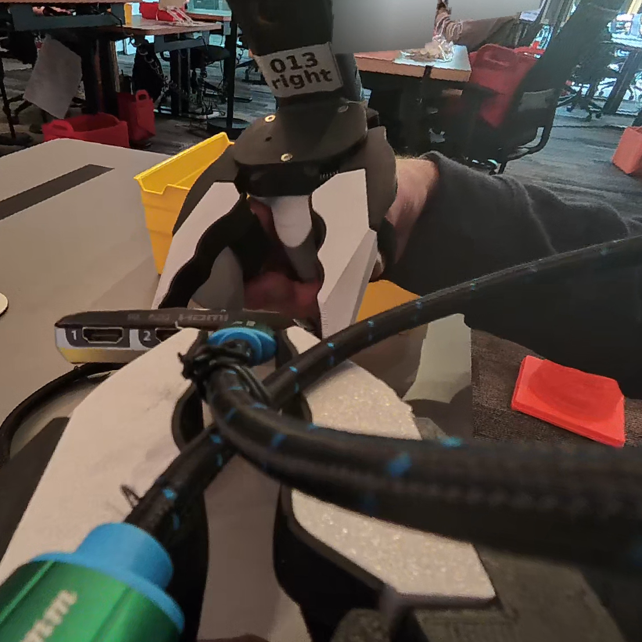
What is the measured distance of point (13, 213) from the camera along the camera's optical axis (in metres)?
0.571

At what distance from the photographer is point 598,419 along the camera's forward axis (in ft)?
4.810

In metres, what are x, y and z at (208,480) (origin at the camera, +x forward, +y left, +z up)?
(0.075, 0.020, -0.028)

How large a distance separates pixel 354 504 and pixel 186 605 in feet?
0.599

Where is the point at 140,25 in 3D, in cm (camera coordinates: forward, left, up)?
(297.9, 116.2, 180.5)

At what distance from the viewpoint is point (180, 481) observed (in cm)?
7.2

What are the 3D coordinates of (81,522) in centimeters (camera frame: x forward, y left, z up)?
(6.4, 3.7, -3.1)

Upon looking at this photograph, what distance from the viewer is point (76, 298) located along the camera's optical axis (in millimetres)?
430

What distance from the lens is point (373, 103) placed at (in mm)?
1962

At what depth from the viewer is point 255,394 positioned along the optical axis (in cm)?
8.5

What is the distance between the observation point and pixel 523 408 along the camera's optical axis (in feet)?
4.885

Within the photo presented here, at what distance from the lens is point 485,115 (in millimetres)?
2404

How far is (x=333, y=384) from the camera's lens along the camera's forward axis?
0.104 meters
